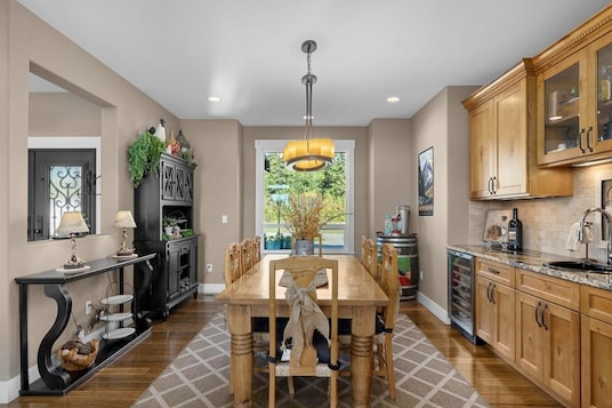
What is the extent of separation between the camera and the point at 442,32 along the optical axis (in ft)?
9.14

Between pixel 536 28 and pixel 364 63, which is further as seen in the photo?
pixel 364 63

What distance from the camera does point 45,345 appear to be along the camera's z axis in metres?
2.44

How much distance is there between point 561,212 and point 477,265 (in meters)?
0.83

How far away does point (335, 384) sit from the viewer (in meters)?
1.93

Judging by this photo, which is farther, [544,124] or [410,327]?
[410,327]

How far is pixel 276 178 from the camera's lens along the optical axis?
5.99 metres

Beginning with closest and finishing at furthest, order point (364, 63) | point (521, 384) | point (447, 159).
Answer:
point (521, 384), point (364, 63), point (447, 159)

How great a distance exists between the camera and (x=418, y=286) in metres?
4.93

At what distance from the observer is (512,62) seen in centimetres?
336

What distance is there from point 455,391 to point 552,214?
182cm

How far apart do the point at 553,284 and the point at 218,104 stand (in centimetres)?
415

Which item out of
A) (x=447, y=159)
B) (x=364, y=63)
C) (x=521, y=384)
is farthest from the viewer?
(x=447, y=159)

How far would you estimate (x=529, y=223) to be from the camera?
3.45 metres

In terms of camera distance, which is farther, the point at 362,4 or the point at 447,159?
the point at 447,159

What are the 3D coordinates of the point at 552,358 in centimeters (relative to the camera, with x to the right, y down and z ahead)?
(162, 101, 229)

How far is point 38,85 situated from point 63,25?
1856 mm

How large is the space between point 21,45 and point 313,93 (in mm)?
2731

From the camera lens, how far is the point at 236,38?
2895 mm

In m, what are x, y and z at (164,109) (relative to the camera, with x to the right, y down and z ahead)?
(-1.99, -1.33, 4.97)

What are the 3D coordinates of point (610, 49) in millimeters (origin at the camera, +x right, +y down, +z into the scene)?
(1936, -980, 2235)

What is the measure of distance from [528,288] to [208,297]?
411 cm

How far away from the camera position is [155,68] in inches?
139
